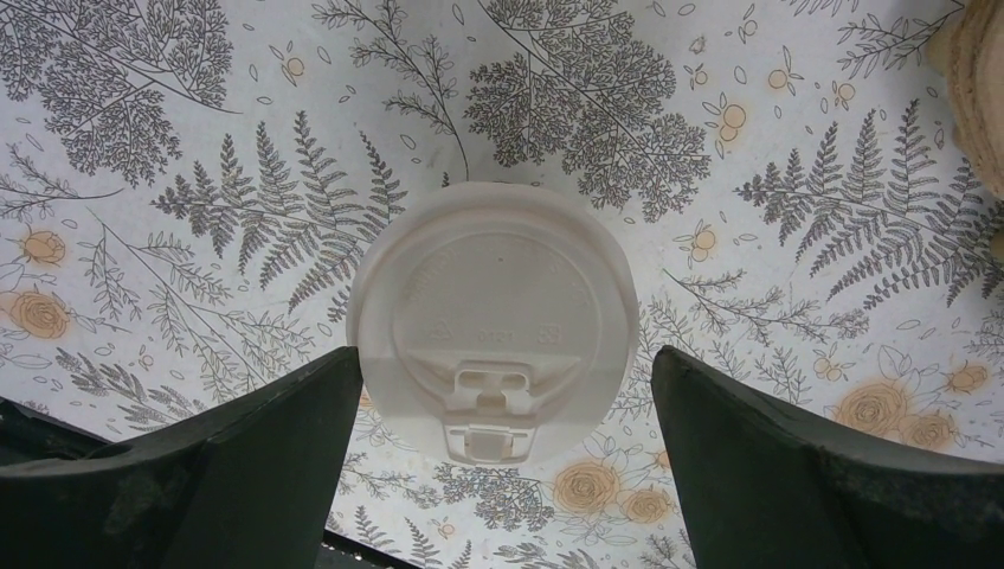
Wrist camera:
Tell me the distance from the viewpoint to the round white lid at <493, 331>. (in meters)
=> approximately 0.138 m
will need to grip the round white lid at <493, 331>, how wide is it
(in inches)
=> approximately 3.1 in
